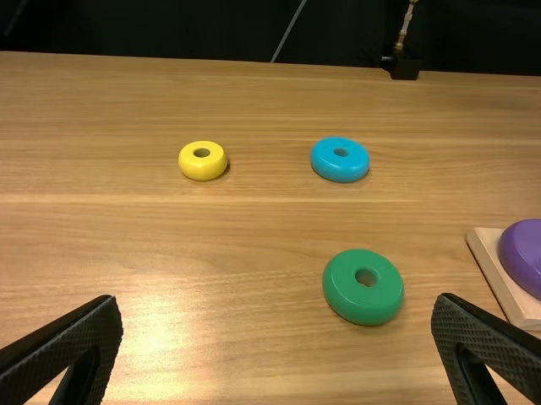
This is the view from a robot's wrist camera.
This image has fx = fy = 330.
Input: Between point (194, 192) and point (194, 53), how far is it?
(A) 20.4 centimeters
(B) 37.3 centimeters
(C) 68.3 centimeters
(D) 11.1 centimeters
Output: B
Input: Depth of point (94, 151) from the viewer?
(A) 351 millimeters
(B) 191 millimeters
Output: A
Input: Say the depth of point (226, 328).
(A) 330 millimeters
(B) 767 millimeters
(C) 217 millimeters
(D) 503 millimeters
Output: C
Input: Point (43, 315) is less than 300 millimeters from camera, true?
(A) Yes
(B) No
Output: A
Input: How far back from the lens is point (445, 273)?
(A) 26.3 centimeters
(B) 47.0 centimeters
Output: A
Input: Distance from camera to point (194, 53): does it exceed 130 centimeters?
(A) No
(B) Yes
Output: A
